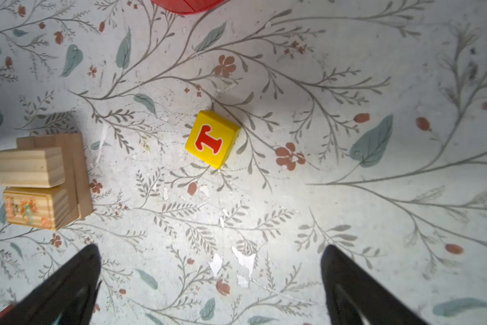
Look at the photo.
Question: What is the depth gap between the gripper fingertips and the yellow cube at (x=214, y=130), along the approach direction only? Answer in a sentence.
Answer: The forward distance from the fingertips along the gripper's pointing direction to the yellow cube at (x=214, y=130) is 0.073 metres.

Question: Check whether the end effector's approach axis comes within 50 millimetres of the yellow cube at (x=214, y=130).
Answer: yep

